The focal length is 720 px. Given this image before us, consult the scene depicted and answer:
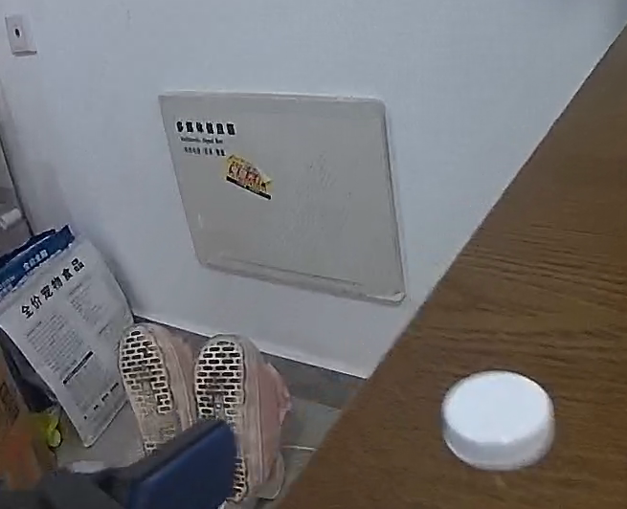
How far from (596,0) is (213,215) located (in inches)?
29.28

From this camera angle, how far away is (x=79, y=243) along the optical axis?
56.86 inches

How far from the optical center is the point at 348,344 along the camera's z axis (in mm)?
1237

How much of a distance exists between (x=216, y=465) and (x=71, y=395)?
1.305 meters

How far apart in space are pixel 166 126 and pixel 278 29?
1.023ft

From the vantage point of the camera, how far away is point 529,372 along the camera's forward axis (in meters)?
0.211

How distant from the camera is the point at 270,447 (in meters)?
1.101

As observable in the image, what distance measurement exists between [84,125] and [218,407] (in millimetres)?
622

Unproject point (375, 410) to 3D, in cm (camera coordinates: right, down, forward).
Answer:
(1.8, 4.7, 21.0)

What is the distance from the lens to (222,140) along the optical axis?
1.145 m

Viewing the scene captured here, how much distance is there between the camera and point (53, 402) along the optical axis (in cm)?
134.8

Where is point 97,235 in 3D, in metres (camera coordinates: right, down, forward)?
(-0.468, -0.039, 1.491)

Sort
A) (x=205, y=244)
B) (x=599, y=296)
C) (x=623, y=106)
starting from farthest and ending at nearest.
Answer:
(x=205, y=244) > (x=623, y=106) > (x=599, y=296)

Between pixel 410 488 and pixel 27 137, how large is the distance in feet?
4.857

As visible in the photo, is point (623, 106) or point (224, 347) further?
point (224, 347)

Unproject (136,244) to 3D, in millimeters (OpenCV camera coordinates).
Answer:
(-362, -20, 1427)

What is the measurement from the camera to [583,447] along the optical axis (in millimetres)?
180

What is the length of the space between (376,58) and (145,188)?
22.70 inches

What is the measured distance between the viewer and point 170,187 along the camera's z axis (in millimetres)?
1283

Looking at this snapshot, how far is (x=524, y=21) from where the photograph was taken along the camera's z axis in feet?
2.593

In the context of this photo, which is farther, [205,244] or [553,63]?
[205,244]

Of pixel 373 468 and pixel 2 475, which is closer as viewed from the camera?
pixel 373 468

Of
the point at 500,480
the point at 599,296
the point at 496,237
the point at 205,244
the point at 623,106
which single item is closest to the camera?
the point at 500,480
